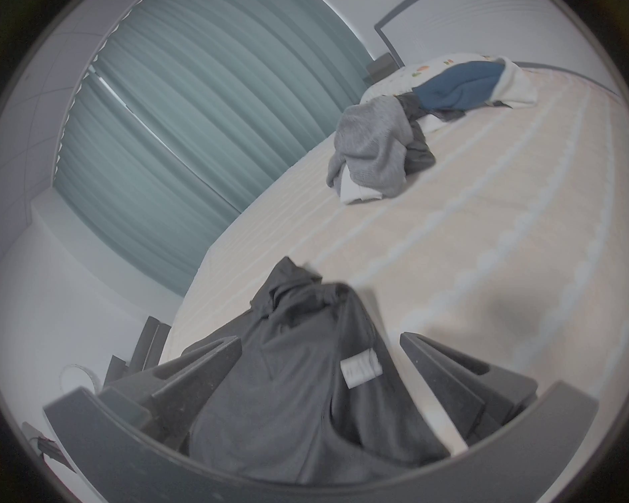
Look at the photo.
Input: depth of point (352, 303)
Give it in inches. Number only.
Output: 5.6
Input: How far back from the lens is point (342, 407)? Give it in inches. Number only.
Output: 4.2
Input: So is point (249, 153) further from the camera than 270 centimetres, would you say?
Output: no
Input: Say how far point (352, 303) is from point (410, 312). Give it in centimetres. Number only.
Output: 5.2
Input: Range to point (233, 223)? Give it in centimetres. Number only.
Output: 117.1
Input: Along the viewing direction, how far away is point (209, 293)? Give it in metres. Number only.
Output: 0.553
